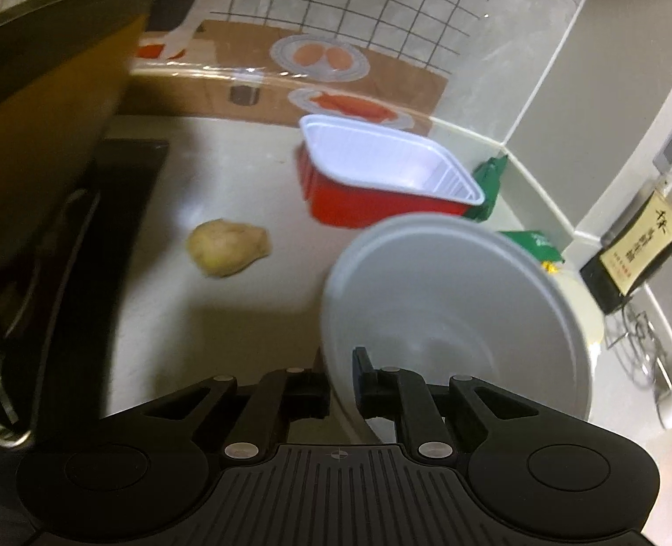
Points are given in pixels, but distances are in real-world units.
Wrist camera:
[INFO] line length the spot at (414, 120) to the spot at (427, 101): 3.4 cm
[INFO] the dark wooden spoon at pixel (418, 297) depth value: Can't see any dark wooden spoon
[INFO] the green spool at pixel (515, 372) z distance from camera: Green spool not found
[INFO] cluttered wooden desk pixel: Can't see any cluttered wooden desk
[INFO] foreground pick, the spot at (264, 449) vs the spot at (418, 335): The spot at (264, 449)
